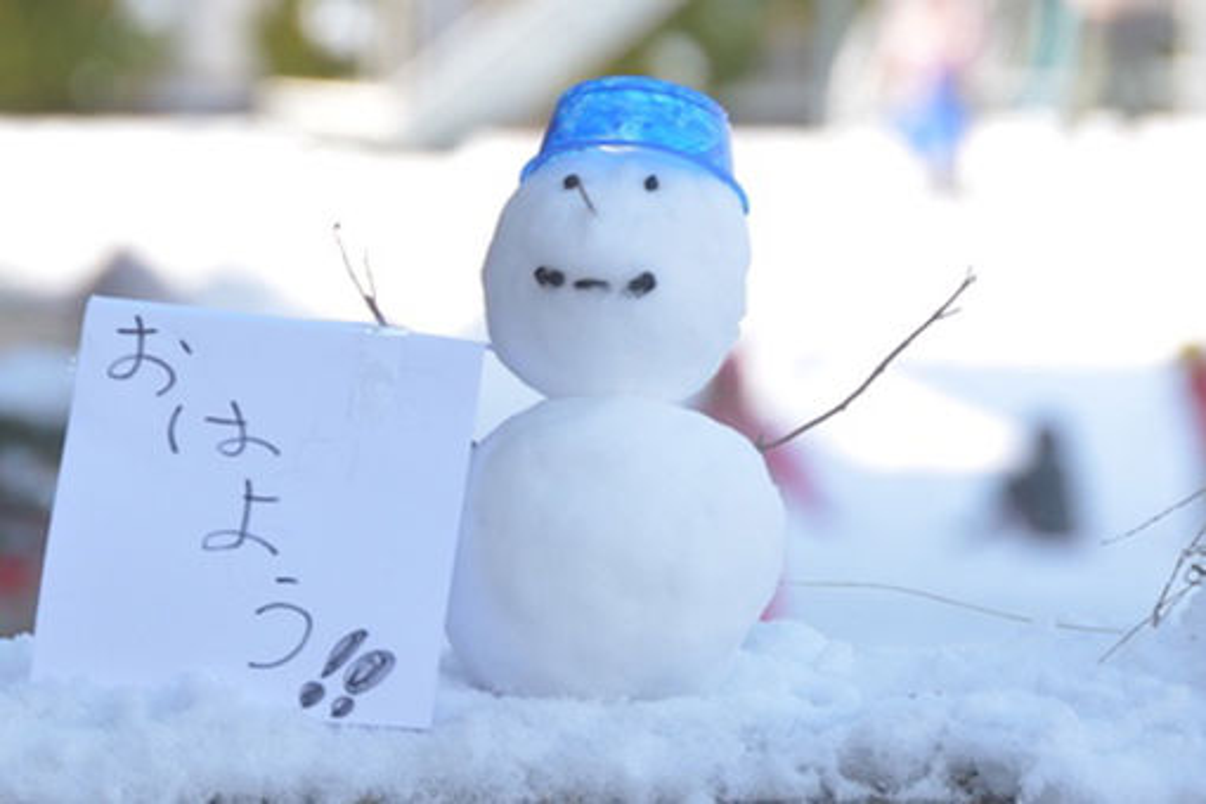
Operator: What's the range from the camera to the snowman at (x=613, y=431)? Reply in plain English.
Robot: About 1.6 metres from the camera.
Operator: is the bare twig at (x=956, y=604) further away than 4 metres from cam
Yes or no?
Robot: No.
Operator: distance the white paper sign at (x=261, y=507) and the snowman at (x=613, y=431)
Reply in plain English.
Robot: My estimate is 0.2 metres.
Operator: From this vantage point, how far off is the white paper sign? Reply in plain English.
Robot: About 1.6 metres.
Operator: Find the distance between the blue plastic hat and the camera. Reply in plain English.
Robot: I'd estimate 1.7 metres.
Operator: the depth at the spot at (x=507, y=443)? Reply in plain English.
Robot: The spot at (x=507, y=443) sits about 1.6 metres away.
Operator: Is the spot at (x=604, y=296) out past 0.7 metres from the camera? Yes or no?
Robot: Yes.
